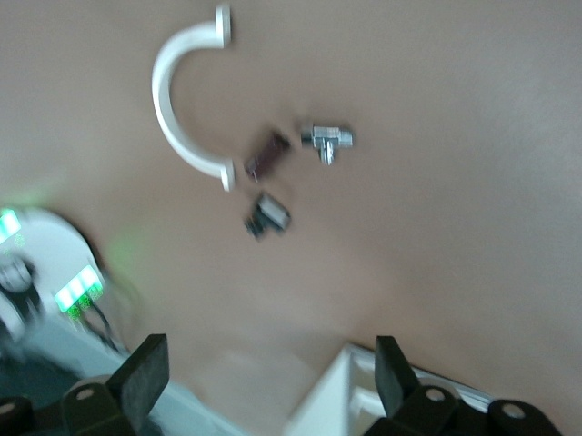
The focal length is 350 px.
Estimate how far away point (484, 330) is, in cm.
53.7
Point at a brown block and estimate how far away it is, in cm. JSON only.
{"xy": [267, 155], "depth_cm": 41.7}
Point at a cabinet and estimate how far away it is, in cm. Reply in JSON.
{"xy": [350, 401], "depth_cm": 52.0}
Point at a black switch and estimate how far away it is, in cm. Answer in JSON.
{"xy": [267, 215], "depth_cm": 46.3}
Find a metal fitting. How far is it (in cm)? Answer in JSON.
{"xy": [326, 139], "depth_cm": 40.0}
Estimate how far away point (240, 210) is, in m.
0.504
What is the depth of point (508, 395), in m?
0.613
